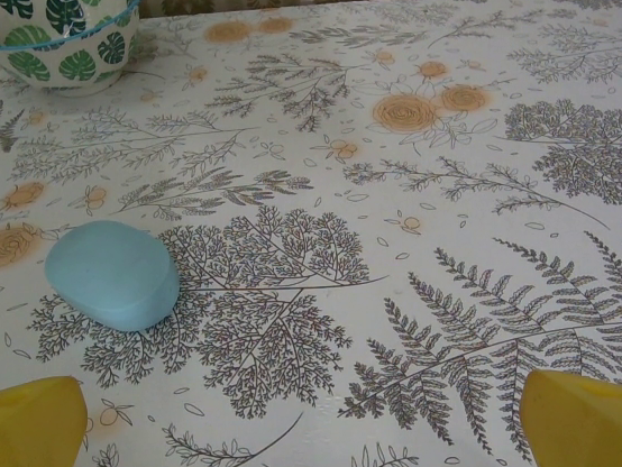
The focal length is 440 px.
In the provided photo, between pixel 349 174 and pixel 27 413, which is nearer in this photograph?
pixel 27 413

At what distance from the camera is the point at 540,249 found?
8.16 inches

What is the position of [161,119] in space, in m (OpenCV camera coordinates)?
(-0.101, -0.077, 0.291)

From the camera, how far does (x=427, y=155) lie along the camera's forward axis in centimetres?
25.3

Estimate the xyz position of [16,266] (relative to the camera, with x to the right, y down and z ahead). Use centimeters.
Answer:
(-14.9, 1.7, 21.6)

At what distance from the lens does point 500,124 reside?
0.269 metres

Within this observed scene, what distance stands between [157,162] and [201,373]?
14.0 centimetres

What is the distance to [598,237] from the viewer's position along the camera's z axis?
21.0 cm

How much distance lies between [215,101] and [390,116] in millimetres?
120

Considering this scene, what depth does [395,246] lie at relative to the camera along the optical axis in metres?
0.213

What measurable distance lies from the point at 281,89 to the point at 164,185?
11.3 centimetres

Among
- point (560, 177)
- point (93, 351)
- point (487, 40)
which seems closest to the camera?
point (93, 351)

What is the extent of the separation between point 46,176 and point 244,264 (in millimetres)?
146

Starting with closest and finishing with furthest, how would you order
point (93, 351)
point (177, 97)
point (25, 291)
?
point (93, 351) → point (25, 291) → point (177, 97)

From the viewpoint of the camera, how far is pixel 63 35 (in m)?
0.340

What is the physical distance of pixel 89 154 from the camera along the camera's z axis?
0.270 meters

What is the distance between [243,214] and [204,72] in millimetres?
153

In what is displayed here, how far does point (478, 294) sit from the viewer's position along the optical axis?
194 mm

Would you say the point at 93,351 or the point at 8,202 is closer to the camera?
the point at 93,351

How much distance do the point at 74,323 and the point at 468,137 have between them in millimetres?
233

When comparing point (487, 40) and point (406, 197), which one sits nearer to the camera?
point (406, 197)

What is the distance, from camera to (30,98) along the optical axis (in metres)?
0.318

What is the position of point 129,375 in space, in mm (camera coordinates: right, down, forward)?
(-74, 58, 177)
